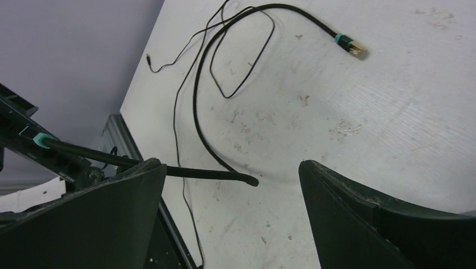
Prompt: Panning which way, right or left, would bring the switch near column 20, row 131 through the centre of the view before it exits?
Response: left

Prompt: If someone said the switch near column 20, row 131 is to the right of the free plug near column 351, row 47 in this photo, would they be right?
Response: no

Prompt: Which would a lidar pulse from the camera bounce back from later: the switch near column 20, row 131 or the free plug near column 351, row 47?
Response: the free plug

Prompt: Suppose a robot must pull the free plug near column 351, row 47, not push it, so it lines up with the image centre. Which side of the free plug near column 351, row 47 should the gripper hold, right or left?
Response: left

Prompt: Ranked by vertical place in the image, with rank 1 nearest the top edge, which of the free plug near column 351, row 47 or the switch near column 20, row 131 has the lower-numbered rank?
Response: the free plug

